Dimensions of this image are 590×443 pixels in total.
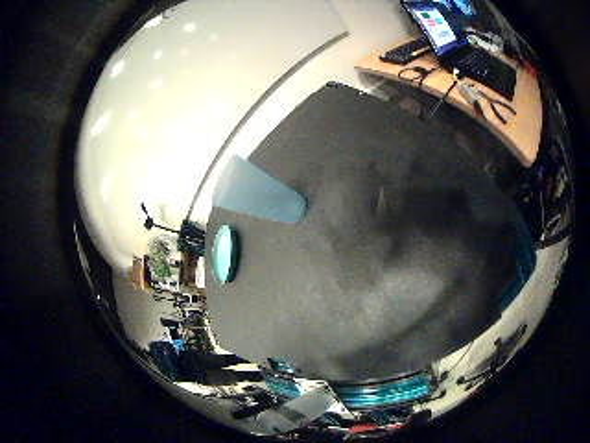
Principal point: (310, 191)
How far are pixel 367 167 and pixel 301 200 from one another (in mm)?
159

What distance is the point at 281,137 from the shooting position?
0.556 metres

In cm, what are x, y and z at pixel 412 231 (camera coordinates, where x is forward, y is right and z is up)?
(17.8, 13.2, -6.6)

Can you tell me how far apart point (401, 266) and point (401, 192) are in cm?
11.6

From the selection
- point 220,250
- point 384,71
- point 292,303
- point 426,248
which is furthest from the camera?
point 220,250

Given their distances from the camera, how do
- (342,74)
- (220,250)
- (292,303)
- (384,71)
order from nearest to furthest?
(292,303)
(384,71)
(220,250)
(342,74)

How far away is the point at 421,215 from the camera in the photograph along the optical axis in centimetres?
18.0

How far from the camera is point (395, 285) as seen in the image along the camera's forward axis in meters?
0.159

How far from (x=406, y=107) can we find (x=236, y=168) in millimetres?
1101

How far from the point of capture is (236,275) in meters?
0.370

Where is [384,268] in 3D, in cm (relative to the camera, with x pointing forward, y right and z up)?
(17.9, 9.2, -12.2)

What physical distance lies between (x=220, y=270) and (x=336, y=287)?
52.8 cm

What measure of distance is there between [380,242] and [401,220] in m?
0.047

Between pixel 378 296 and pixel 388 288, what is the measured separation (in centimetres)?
1.8

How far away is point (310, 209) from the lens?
1.006ft

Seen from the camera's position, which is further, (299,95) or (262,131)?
(262,131)

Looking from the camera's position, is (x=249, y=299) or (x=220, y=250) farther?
(x=220, y=250)

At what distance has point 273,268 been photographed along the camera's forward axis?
0.296 meters

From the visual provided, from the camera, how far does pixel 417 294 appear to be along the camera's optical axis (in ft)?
0.442

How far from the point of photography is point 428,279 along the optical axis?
136 millimetres

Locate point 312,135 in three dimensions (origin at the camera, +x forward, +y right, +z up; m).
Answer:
(0.426, -0.033, 0.163)

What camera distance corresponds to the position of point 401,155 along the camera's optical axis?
237 mm

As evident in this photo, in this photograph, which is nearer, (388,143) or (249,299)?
(388,143)
